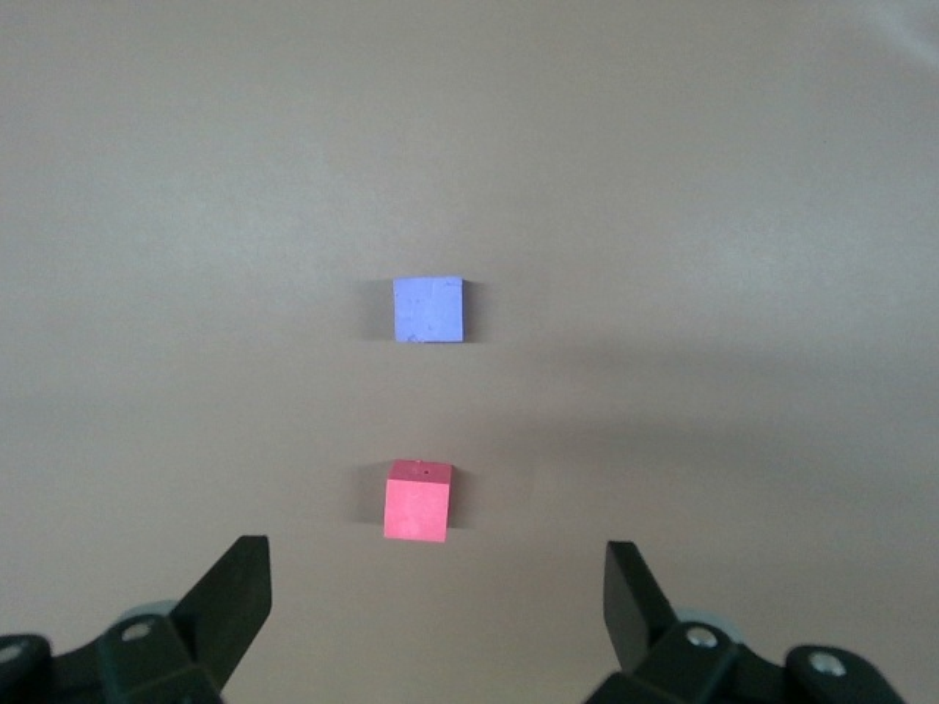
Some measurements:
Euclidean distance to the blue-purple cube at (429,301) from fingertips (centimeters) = 37.2
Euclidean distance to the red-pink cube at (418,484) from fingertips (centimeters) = 38.3
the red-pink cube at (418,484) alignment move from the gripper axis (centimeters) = 4.3 to the left / 9.1 down
